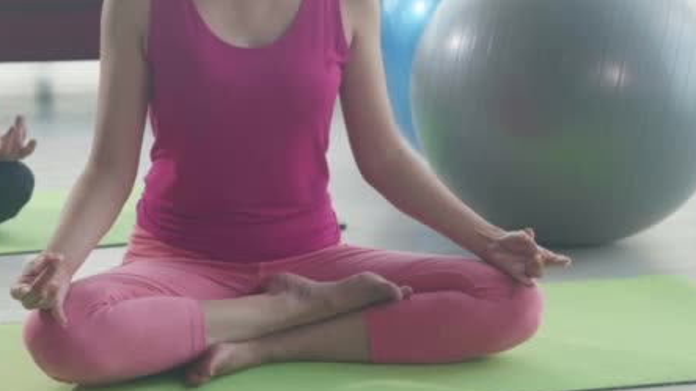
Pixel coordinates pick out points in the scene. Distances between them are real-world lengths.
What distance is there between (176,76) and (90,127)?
2702mm

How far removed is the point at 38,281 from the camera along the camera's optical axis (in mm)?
2023

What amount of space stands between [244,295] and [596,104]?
37.9 inches

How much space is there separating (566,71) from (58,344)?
1282 mm

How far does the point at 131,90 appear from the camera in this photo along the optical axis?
7.47 ft

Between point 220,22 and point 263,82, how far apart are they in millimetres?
116

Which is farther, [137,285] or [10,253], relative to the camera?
[10,253]

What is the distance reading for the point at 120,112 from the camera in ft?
7.44

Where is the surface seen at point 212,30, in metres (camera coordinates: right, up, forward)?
(-0.20, 0.25, 2.30)

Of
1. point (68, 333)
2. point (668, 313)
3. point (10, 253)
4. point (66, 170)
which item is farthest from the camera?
point (66, 170)

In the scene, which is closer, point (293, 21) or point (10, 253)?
point (293, 21)

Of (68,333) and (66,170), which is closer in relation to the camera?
(68,333)

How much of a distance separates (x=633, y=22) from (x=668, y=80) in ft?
0.44

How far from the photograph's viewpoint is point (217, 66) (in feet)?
7.48

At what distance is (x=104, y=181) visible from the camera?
2245 millimetres

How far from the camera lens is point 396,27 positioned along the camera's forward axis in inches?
159

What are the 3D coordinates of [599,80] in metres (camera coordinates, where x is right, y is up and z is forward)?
(0.49, 0.22, 3.00)

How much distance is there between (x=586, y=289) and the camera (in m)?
2.87

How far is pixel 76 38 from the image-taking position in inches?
219

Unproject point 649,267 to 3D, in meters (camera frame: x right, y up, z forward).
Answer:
(0.61, -0.15, 3.09)

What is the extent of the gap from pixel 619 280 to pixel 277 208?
2.82ft

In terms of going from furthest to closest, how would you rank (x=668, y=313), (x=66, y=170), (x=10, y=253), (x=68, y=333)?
1. (x=66, y=170)
2. (x=10, y=253)
3. (x=668, y=313)
4. (x=68, y=333)

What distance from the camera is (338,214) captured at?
3604 mm
